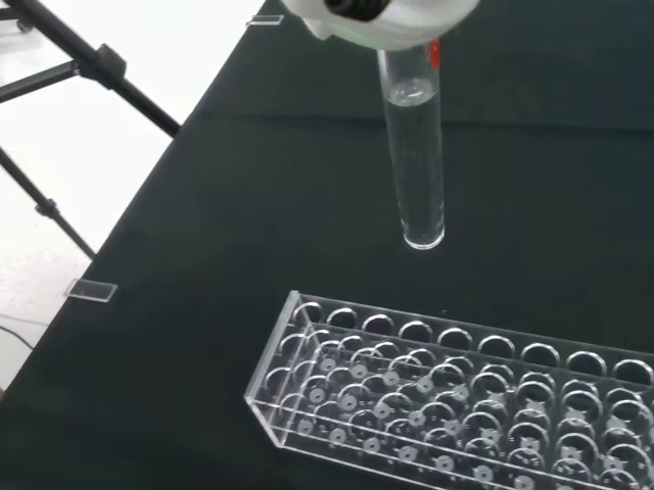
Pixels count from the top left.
what depth is point (183, 274) at
54.7 cm
what depth is point (556, 376) at
41.6 cm
what depth is the rack at pixel (451, 398) at
41.5 cm
what depth is point (371, 227) at
53.9 cm
what depth is point (1, 276) at
177.8 cm
what depth is point (72, 132) at
210.6 cm
